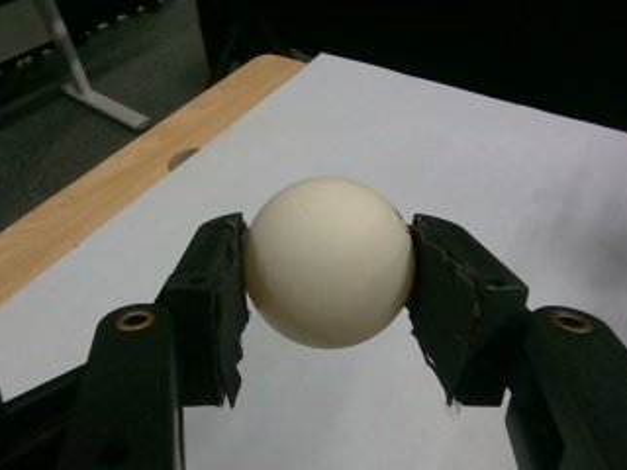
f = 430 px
Operator: Could you estimate how far the cream-white ball at pixel (328, 261) is from the camera? No need to be exact.
Robot: From the viewpoint of this photo, the cream-white ball at pixel (328, 261) is 9 centimeters away.
Operator: Could you estimate how far the point at (449, 149) is from the camera? No need to be exact.
Robot: From the viewpoint of this photo, the point at (449, 149) is 43 centimeters away.
Operator: Could you estimate how far the point at (539, 343) is from the camera? No need to be exact.
Robot: From the viewpoint of this photo, the point at (539, 343) is 7 centimeters away.
Operator: Could you estimate how far the point at (122, 38) is from the camera? No need to be exact.
Robot: From the viewpoint of this photo, the point at (122, 38) is 198 centimeters away.
Operator: Could you estimate how far the point at (155, 179) is from the camera? No need to be exact.
Robot: From the viewpoint of this photo, the point at (155, 179) is 43 centimeters away.
